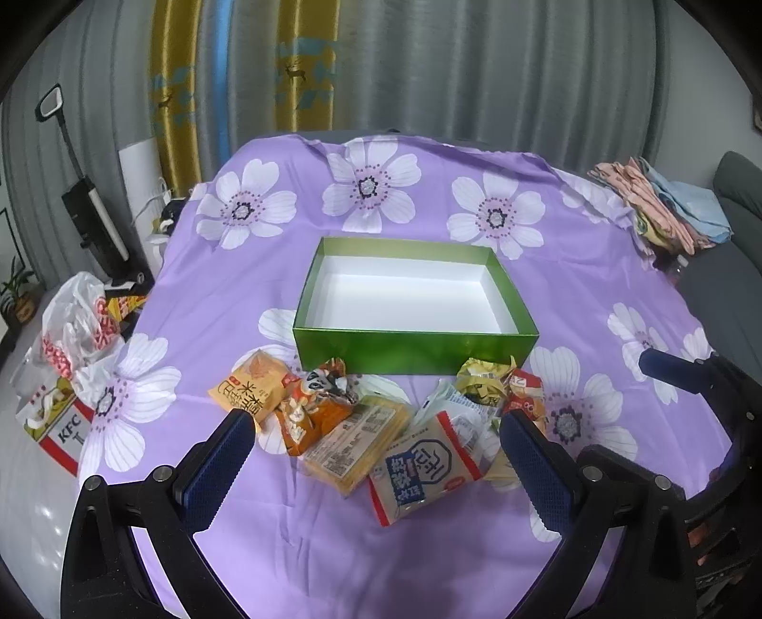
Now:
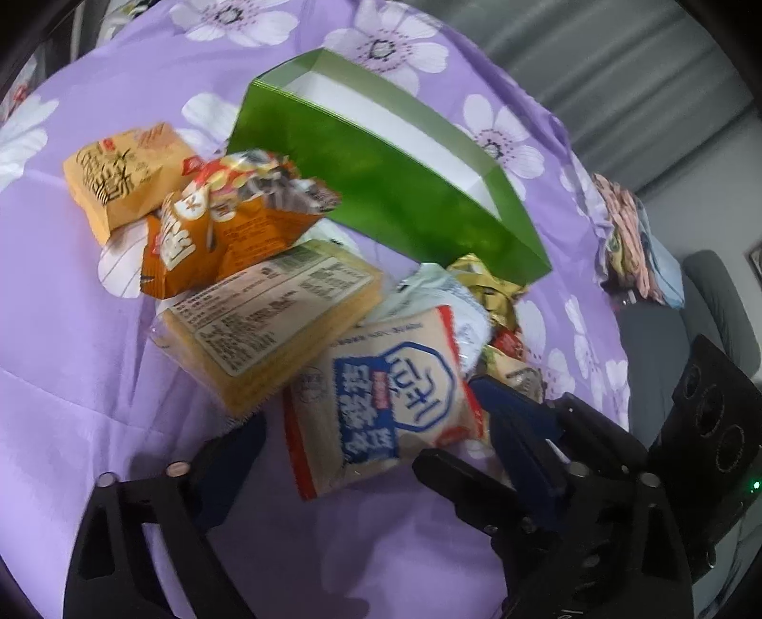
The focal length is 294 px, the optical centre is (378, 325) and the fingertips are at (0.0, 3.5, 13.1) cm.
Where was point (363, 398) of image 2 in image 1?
[402, 473]
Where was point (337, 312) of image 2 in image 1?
[381, 436]
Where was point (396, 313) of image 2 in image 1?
[419, 423]
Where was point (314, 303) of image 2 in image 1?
[369, 436]
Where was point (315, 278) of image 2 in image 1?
[368, 422]
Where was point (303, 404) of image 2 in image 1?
[375, 482]
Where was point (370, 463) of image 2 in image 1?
[411, 503]
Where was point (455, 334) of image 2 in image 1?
[453, 425]
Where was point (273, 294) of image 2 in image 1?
[350, 437]
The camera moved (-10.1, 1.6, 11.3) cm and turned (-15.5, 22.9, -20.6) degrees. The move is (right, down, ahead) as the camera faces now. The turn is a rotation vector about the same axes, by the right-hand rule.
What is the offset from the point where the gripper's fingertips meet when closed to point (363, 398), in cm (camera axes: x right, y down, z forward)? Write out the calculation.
Match in image 1: (402, 473)
Lens distortion: small
Corrected for the turn = (402, 473) rotated by (15.5, -22.9, 20.6) degrees = (246, 369)
Disparity in x = 246 - 363 = -117 px
Pixels from centre = 246 - 378 = -132 px
Depth = (focal length * move right - pixels from centre * move ahead) / disparity = (294 * (-10.1) - (-132) * 11.3) / (-117) = (-2969.4 - (-1491.6)) / (-117) = -1477.8 / (-117) = 12.6 cm
Right of the camera = (x - centre x) * depth / focal length = (363 - 378) * 12.6 / 294 = -0.6 cm
Down from the camera = (y - centre y) * depth / focal length = (398 - 325) * 12.6 / 294 = 3.1 cm
From the fingertips = (right, down, depth) - fingertips = (-0.6, 3.1, 12.6) - (0.0, 3.5, 13.1) = (-0.6, -0.4, -0.5) cm
Between the fingers? yes
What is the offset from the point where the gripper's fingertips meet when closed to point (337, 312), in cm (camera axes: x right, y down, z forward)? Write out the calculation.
Match in image 1: (381, 436)
Lens distortion: small
Corrected for the turn = (381, 436) rotated by (15.5, -22.9, 20.6) degrees = (235, 331)
Disparity in x = 235 - 337 = -102 px
Pixels from centre = 235 - 378 = -143 px
Depth = (focal length * move right - pixels from centre * move ahead) / disparity = (294 * (-10.1) - (-143) * 11.3) / (-102) = (-2969.4 - (-1615.9)) / (-102) = -1353.5 / (-102) = 13.3 cm
Right of the camera = (x - centre x) * depth / focal length = (337 - 378) * 13.3 / 294 = -1.9 cm
Down from the camera = (y - centre y) * depth / focal length = (312 - 325) * 13.3 / 294 = -0.6 cm
From the fingertips = (right, down, depth) - fingertips = (-1.9, -0.6, 13.3) - (0.0, 3.5, 13.1) = (-1.9, -4.1, 0.2) cm
Between the fingers? no
